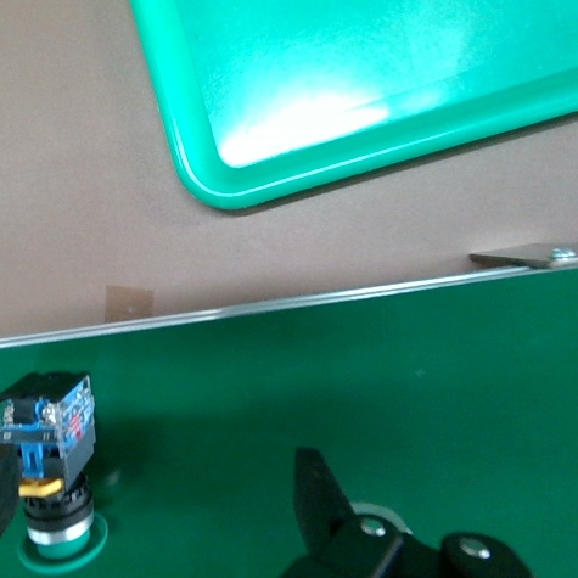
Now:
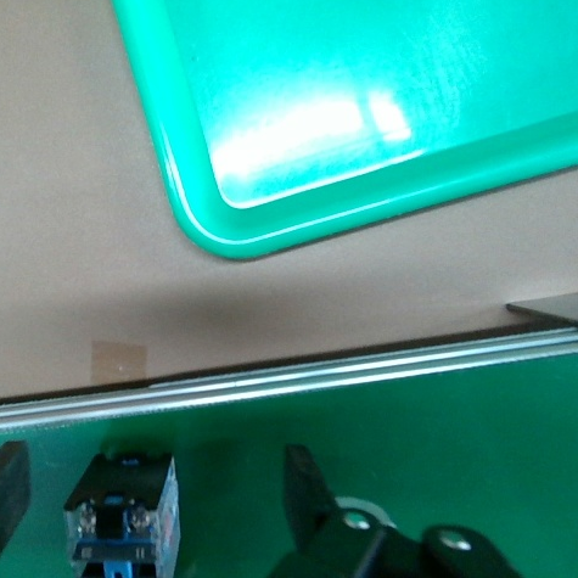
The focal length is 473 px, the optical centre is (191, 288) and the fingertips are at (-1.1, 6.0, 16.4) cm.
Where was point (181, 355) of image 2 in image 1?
[183, 299]
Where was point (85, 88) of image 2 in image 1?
[103, 64]
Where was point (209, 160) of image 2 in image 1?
[209, 125]
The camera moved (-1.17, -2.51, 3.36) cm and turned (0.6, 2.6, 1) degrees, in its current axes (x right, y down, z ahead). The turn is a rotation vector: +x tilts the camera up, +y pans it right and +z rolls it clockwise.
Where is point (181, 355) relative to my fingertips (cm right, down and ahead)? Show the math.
Same point in image 1: (183, 299)
Lens distortion: small
Corrected for the turn = (183, 299) rotated by (-0.6, -2.6, -1) degrees = (162, 304)
Shift in y = 304 - 355 = -51 px
Pixels from centre = 304 - 288 = 16 px
Depth = (focal length · move down - pixels from centre · move ahead) / shift = (473 · (-2.51) - 16 · 3.36) / (-51) = (-1187.23 - 53.76) / (-51) = -1240.99 / (-51) = 24.3 cm
Right of the camera = (x - centre x) · depth / focal length = (181 - 191) · 24.3 / 473 = -0.5 cm
Down from the camera = (y - centre y) · depth / focal length = (355 - 288) · 24.3 / 473 = 3.4 cm
Offset = (right, down, depth) - fingertips = (-0.5, 3.4, 24.3) - (-1.1, 6.0, 16.4) = (0.6, -2.6, 7.9) cm
Between the fingers? no
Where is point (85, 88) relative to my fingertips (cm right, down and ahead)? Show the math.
Same point in image 1: (103, 64)
Lens distortion: small, but the parallax is too slight for a reliable depth
Estimated depth ≈ 23.0 cm
Right of the camera = (x - centre x) · depth / focal length = (85 - 191) · 23.0 / 473 = -5.2 cm
Down from the camera = (y - centre y) · depth / focal length = (88 - 288) · 23.0 / 473 = -9.7 cm
Offset = (right, down, depth) - fingertips = (-5.2, -9.7, 23.0) - (-1.1, 6.0, 16.4) = (-4.1, -15.7, 6.6) cm
Between the fingers? no
